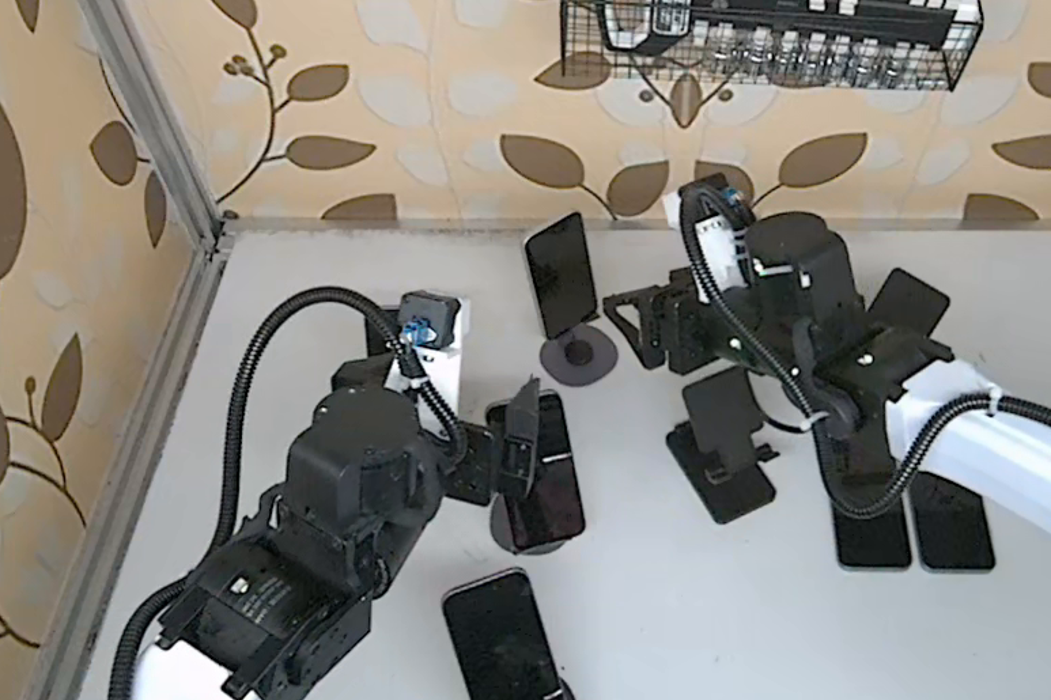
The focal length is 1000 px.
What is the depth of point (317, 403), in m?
0.54
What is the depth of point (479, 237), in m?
1.23
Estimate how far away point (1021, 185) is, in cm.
122.2
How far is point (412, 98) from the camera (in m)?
1.13
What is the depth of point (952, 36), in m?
0.86
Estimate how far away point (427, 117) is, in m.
1.15
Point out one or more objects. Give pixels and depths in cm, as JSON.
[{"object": "black tool with vials", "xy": [786, 14], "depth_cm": 85.6}, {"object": "black phone", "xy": [558, 238], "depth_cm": 97.6}]
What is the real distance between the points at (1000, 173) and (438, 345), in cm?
84.8
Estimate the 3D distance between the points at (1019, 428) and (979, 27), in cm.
42.2
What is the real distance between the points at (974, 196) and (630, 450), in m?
0.55
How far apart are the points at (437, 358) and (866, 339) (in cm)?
29.8
